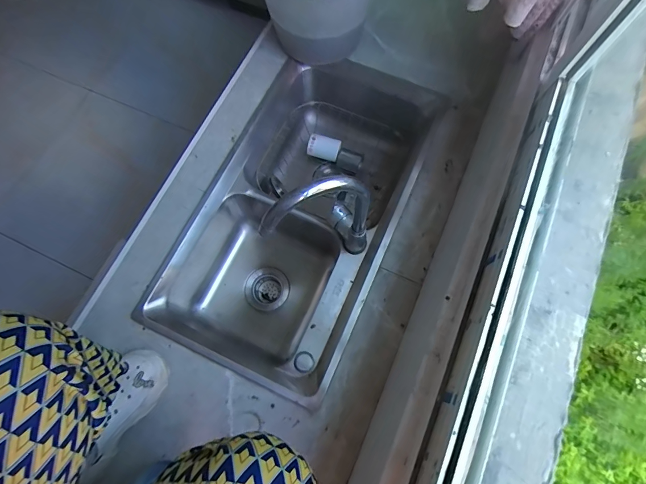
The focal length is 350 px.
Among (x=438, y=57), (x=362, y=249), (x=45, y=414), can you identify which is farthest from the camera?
(x=438, y=57)

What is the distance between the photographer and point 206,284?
857mm

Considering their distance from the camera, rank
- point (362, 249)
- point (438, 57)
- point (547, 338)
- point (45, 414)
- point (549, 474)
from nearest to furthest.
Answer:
point (45, 414) < point (549, 474) < point (547, 338) < point (362, 249) < point (438, 57)

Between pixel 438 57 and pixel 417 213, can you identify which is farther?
pixel 438 57

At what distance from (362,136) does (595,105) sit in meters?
0.537

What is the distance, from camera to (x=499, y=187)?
53.6cm

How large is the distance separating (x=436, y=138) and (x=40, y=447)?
83.3cm

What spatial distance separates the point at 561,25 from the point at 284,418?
0.836 metres

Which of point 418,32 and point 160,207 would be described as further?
point 418,32

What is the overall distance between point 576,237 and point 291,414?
0.542m

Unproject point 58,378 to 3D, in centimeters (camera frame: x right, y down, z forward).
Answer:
(-19.6, 10.1, 25.6)

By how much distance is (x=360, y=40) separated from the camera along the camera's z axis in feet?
2.949

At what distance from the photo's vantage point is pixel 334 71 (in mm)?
919

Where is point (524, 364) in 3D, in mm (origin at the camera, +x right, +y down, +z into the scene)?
(261, 160, 463)

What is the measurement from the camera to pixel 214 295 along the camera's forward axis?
2.839 ft

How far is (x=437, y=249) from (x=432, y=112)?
13.50 inches

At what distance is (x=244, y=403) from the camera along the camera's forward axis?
25.18 inches

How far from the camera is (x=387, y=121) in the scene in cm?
95.2

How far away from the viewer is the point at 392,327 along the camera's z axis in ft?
2.238

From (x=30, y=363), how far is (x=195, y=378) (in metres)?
0.449

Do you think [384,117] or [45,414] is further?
[384,117]

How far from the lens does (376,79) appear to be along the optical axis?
0.914 metres

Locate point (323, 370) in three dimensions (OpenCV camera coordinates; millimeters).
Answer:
(0, 242, 658)
